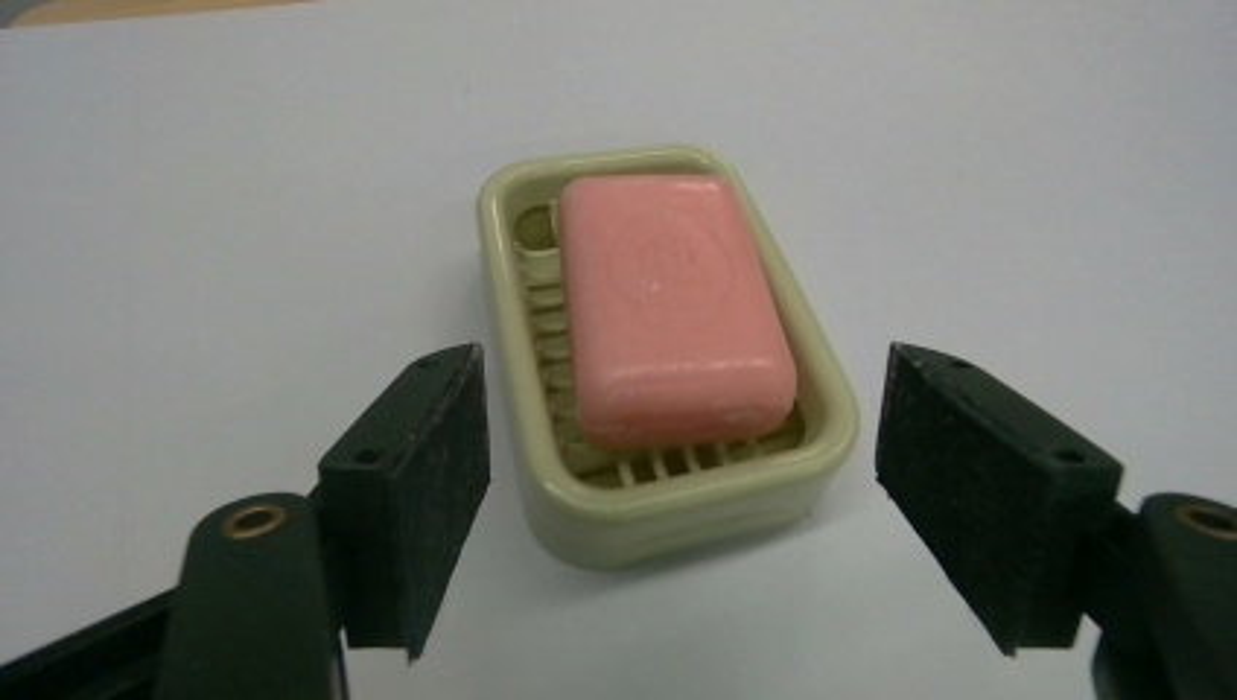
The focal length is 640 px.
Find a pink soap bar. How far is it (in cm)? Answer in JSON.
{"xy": [681, 354], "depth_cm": 15.3}
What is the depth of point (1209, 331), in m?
0.22
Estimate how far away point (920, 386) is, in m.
0.09
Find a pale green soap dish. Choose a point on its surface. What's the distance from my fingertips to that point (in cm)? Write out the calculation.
Where the fingertips would meet: pixel (672, 392), depth ~ 11.4 cm
Pale green soap dish: pixel (637, 503), depth ~ 14.0 cm
Forward = object depth - fingertip depth = 14.0 - 11.4 = 2.6 cm
Right of the fingertips ~ -0.5 cm
Down from the fingertips ~ 2.6 cm
Straight-line distance = sqrt(forward**2 + right**2 + down**2) = sqrt(2.6**2 + (-0.5)**2 + 2.6**2) = 3.7 cm
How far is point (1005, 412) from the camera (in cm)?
7.9
